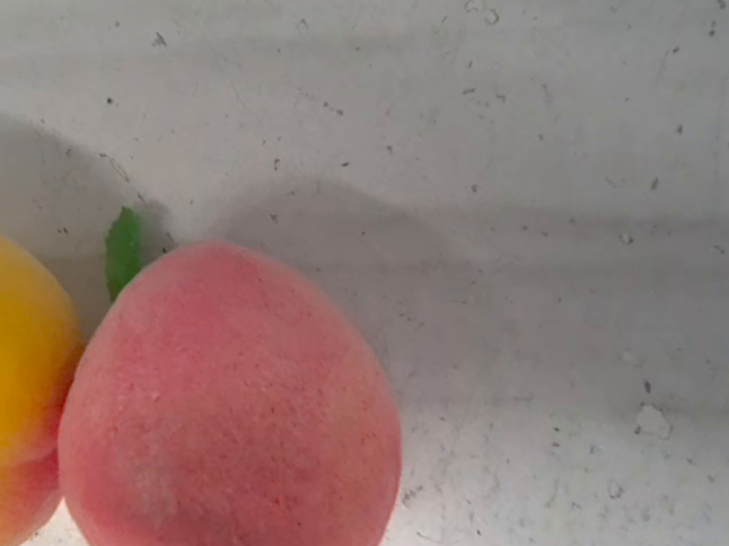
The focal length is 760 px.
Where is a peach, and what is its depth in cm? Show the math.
Pixel: (230, 420)
Edges: (80, 362), (389, 516)
Apparent size = sqrt((389 - 80)**2 + (516 - 362)**2) = 345 px
Actual size ~ 6.9 cm
Depth = focal length * actual size / apparent size = 760 * 6.9 / 345 = 15.2 cm
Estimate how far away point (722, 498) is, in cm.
18.7
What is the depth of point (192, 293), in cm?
15.1
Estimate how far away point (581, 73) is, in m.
0.189
